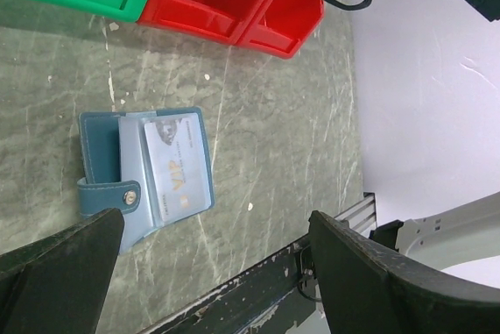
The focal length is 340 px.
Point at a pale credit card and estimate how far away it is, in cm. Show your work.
Position in the image: (175, 146)
Endpoints: (169, 115), (188, 214)
Size in pixels = √((188 − 169)² + (214 − 115)²) = 101 px
Real size ≈ 9.2 cm
Depth = focal length × real size ÷ size in pixels = 340 × 9.2 ÷ 101 = 31.0 cm
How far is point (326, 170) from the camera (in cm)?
59.8
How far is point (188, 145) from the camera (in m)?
0.321
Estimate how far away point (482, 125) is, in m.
0.650
